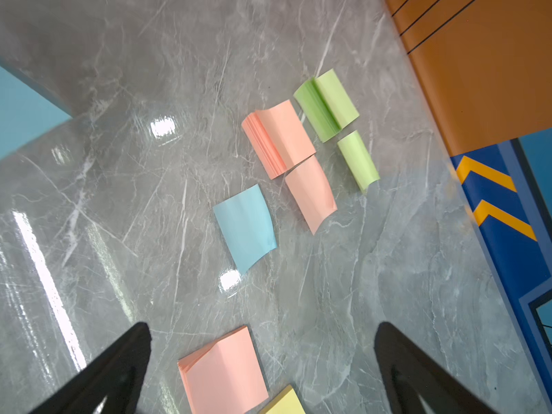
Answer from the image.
> quick q: the pink page at 312,194 farther from cam than the blue page at 246,226?
Yes.
> How far are the spot at 317,356 and the green page at 358,161 from each other (inches)?
9.8
> From where the camera stands, is the green page at 358,161 or the spot at 485,274 closer?
green page at 358,161
> Please identify which of the spot at 507,230 and the spot at 148,229 is nearest the camera.
spot at 148,229
